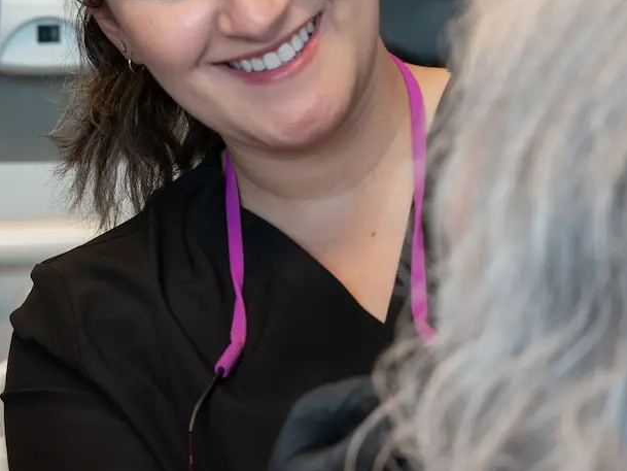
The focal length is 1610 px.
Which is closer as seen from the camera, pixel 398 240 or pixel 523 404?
pixel 523 404

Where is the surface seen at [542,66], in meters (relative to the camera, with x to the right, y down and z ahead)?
(0.09, -0.06, 0.62)

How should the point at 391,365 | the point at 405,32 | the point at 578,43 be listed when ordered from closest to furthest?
the point at 578,43 < the point at 391,365 < the point at 405,32

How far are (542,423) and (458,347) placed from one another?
0.04 metres

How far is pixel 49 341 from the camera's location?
1.19m

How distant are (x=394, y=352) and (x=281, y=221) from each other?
52cm

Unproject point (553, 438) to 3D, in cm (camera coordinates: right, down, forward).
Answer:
(9, 8, 63)

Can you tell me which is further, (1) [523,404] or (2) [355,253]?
(2) [355,253]

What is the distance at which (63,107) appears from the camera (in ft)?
5.74

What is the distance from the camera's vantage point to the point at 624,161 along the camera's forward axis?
23.8 inches

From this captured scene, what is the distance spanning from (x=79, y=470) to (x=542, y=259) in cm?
59

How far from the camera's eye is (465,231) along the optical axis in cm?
65

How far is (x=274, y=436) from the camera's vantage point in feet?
3.75

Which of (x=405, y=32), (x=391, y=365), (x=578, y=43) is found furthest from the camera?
(x=405, y=32)

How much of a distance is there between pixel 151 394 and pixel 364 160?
25 cm

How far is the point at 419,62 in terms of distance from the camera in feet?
5.90

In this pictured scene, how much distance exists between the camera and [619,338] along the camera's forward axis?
0.62 m

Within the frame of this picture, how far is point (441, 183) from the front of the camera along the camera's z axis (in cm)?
68

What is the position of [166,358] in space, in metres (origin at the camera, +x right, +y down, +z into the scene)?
(-0.11, 0.09, 1.19)

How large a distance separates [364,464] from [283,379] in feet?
1.35

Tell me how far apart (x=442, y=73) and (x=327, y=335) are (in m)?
0.26

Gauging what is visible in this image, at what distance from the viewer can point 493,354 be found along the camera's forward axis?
63cm
